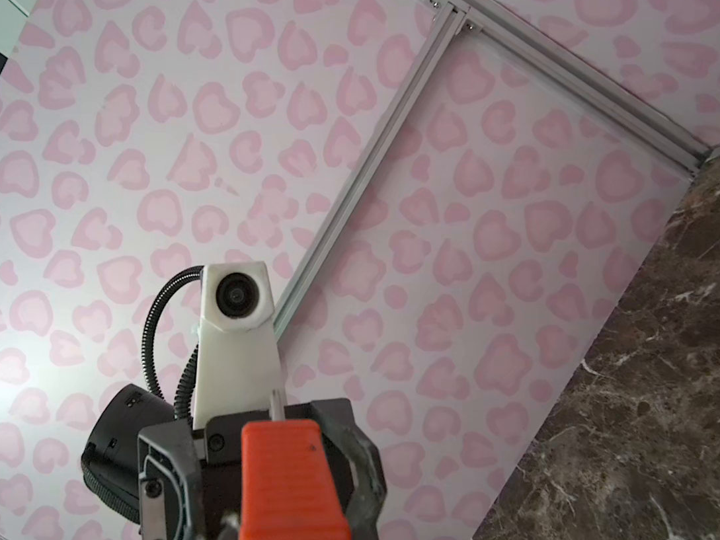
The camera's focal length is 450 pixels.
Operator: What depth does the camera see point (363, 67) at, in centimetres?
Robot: 69.1 centimetres
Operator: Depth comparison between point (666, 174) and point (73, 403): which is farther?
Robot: Point (666, 174)
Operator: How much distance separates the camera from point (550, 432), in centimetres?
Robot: 63.5 centimetres
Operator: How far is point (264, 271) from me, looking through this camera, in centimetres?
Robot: 22.2 centimetres
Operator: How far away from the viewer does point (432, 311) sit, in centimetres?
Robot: 71.4 centimetres
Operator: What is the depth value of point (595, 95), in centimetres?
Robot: 71.0 centimetres
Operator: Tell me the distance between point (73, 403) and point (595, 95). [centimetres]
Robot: 88.9 centimetres
